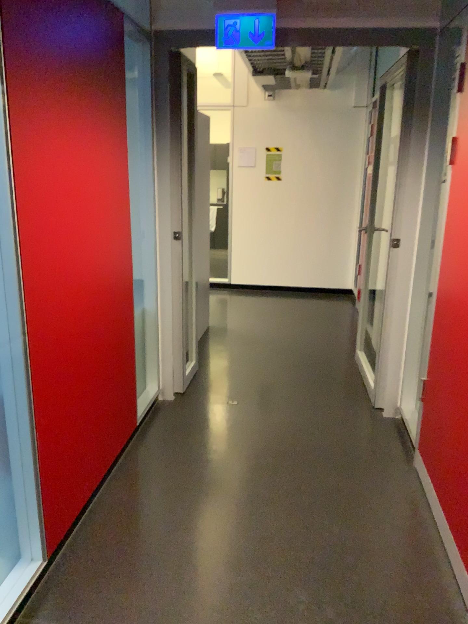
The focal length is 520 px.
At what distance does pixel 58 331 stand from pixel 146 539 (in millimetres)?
929

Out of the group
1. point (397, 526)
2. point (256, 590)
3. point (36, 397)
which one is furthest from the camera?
point (397, 526)

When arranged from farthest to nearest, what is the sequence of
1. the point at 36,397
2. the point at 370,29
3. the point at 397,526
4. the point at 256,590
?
the point at 370,29 → the point at 397,526 → the point at 256,590 → the point at 36,397

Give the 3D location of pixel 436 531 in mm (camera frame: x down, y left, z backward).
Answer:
(934, -839, -2154)

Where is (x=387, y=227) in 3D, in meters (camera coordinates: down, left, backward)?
(-0.47, -0.92, -3.11)

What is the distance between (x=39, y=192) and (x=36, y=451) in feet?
2.88

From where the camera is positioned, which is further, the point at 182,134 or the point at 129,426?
the point at 182,134

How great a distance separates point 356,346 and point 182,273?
1.58 metres

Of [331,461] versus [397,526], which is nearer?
[397,526]

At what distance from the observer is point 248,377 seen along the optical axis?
12.4 ft

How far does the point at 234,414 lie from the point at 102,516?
3.79ft

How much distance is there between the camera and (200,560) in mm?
2014

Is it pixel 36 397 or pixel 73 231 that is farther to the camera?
pixel 73 231

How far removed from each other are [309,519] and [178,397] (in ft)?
4.58

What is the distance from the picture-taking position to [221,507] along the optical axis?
2.33 meters

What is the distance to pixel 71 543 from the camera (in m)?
2.09

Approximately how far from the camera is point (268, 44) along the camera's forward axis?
284 cm

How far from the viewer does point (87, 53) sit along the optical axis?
6.66 feet

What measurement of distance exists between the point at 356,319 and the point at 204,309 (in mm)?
1257

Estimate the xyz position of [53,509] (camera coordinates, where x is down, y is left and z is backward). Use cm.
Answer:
(76, 67, -194)

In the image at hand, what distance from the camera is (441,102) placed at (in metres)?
2.72

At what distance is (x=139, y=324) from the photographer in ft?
9.32

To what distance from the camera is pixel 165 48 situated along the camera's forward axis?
292 cm
